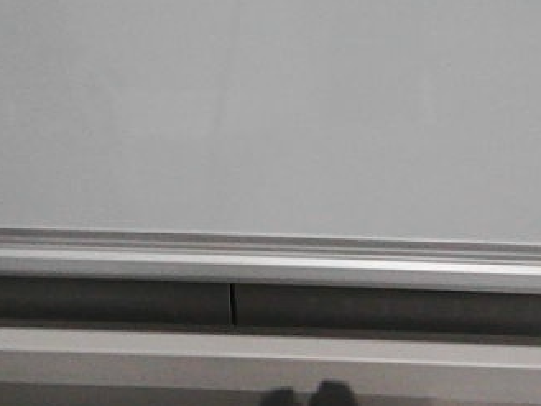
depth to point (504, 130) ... 270 millimeters
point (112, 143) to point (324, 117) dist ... 75 millimeters
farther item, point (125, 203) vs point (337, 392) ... point (125, 203)
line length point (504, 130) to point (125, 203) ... 137 millimeters
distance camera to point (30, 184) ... 298 millimeters
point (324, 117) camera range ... 274 millimeters
